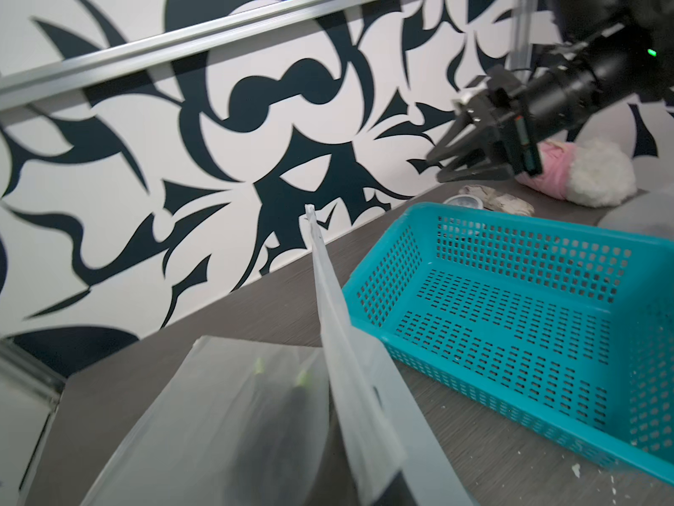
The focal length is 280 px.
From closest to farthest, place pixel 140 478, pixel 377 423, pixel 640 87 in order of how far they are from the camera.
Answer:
1. pixel 377 423
2. pixel 640 87
3. pixel 140 478

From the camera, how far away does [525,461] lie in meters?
0.28

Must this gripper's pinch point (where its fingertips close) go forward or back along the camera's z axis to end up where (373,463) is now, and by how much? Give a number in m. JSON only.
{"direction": "back", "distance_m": 0.032}

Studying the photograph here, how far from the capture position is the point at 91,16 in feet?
1.28

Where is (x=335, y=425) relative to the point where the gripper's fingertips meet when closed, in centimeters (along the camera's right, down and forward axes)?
(-0.6, 15.2, 26.1)

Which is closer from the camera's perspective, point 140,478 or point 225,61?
point 140,478

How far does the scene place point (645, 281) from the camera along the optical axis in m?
0.32

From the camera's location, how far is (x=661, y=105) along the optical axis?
476mm

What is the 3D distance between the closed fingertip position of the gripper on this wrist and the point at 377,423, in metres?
0.02

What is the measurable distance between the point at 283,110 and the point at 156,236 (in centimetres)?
32.4

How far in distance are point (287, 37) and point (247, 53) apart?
2.96 inches

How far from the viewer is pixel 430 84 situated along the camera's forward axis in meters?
0.64

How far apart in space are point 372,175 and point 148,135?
44.1 cm

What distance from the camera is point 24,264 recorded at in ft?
1.58

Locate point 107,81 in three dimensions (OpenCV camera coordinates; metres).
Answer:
(-0.335, -0.236, 0.427)

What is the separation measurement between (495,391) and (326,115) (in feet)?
1.73

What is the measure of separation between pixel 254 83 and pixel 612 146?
2.137 ft

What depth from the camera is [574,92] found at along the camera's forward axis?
235 millimetres

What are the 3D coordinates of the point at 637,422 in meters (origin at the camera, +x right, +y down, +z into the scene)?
(0.290, 0.153, 0.260)

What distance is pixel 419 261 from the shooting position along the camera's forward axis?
1.669ft

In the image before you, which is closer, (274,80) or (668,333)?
(668,333)

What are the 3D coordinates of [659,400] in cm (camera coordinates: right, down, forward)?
(29.5, 12.7, 24.5)

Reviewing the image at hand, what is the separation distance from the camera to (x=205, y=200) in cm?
55.0

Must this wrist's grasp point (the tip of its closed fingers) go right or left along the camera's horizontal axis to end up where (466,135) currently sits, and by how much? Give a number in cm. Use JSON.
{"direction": "right", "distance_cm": 12.5}

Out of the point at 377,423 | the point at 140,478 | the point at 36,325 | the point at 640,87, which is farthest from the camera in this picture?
the point at 36,325

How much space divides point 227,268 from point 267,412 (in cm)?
31.6
